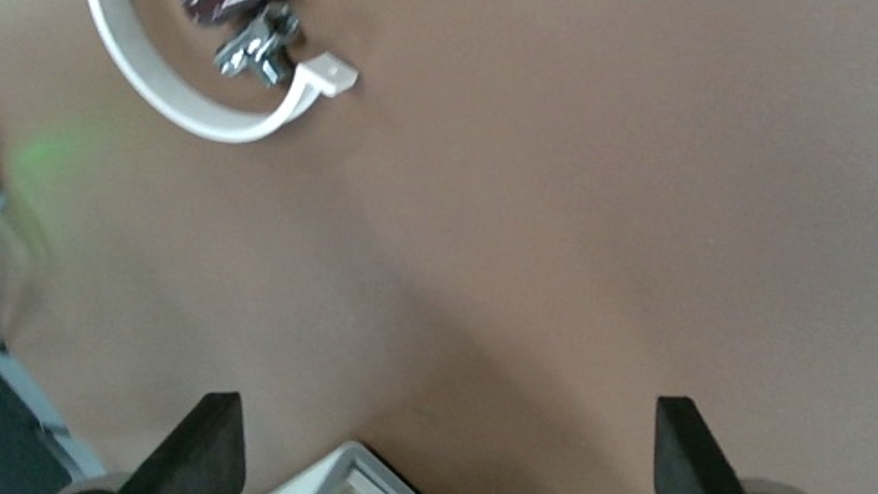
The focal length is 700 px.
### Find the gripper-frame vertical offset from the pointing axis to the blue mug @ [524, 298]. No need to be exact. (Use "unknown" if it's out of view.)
unknown

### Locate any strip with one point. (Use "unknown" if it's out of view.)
[163, 80]

